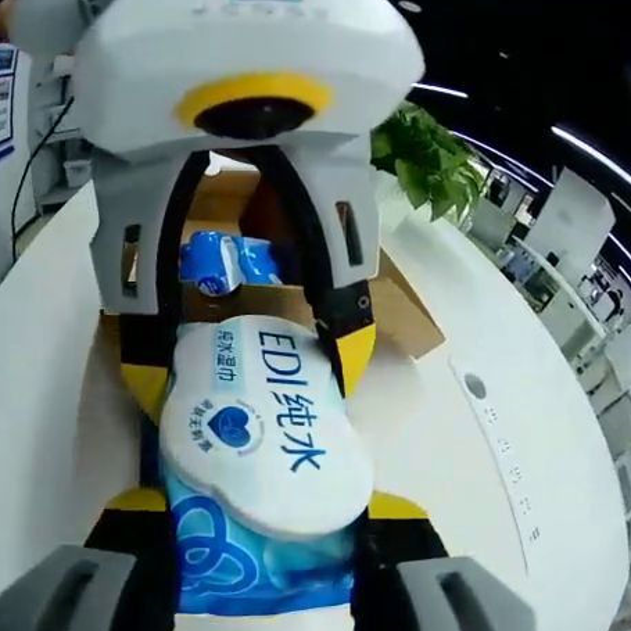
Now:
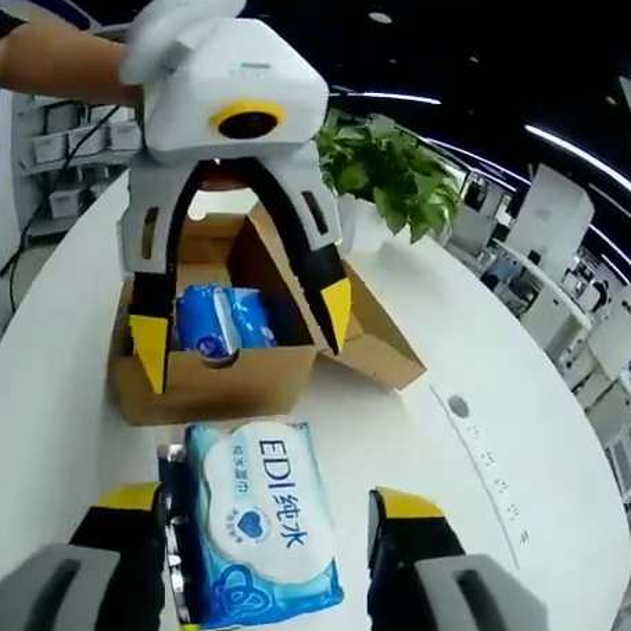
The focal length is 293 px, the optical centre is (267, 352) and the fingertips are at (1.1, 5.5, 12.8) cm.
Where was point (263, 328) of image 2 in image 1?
[271, 275]
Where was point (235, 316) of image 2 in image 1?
[242, 262]
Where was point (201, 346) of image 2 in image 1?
[202, 285]
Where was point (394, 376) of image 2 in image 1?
[412, 342]
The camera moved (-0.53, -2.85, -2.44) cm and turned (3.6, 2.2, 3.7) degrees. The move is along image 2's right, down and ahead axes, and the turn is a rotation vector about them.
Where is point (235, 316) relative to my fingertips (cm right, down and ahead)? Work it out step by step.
Match in image 1: (242, 262)
Lens distortion: too large to triangulate
Estimated depth ≈ 27.4 cm
Right of the camera = (x − centre x) × depth / focal length = (235 − 267) × 27.4 / 293 = -3.0 cm
Down from the camera = (y − centre y) × depth / focal length = (316 − 352) × 27.4 / 293 = -3.4 cm
Offset = (right, down, depth) − fingertips = (-3.0, -3.4, 27.4) − (1.1, 5.5, 12.8) = (-4.1, -8.9, 14.6) cm
Would the fingertips close on that exact spot? no
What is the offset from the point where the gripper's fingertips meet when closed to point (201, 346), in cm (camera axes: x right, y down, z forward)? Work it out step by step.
Match in image 1: (202, 285)
Lens distortion: small
Without the rotation = (202, 285) rotated by (-3.6, -2.2, -3.7) degrees = (187, 308)
Disparity in y = 308 − 346 = -38 px
Pixels from centre = 308 − 352 = -44 px
Depth = (focal length × move down − pixels from centre × move ahead) / disparity = (293 × (-2.85) − (-44) × (-2.44)) / (-38) = (-835.05 − 107.36) / (-38) = -942.41 / (-38) = 24.8 cm
Right of the camera = (x − centre x) × depth / focal length = (201 − 267) × 24.8 / 293 = -5.6 cm
Down from the camera = (y − centre y) × depth / focal length = (346 − 352) × 24.8 / 293 = -0.5 cm
Offset = (right, down, depth) − fingertips = (-5.6, -0.5, 24.8) − (1.1, 5.5, 12.8) = (-6.7, -6.0, 12.0) cm
Would the fingertips close on that exact spot? no
